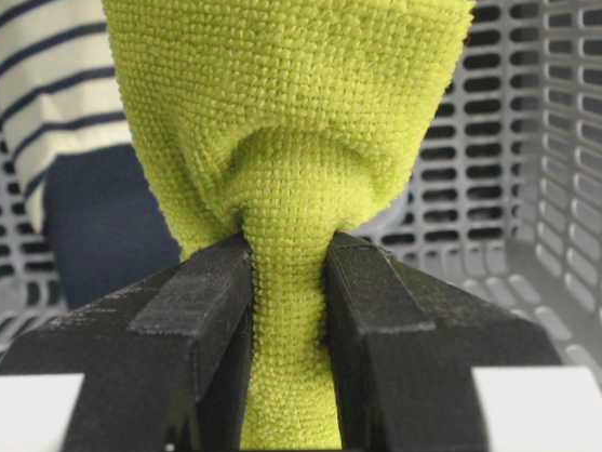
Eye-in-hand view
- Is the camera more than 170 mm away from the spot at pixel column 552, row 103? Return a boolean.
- true
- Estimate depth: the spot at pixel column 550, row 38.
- ~397 mm
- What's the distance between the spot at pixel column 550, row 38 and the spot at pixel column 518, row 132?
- ~71 mm
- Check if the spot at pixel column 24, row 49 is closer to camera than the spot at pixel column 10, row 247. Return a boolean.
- true
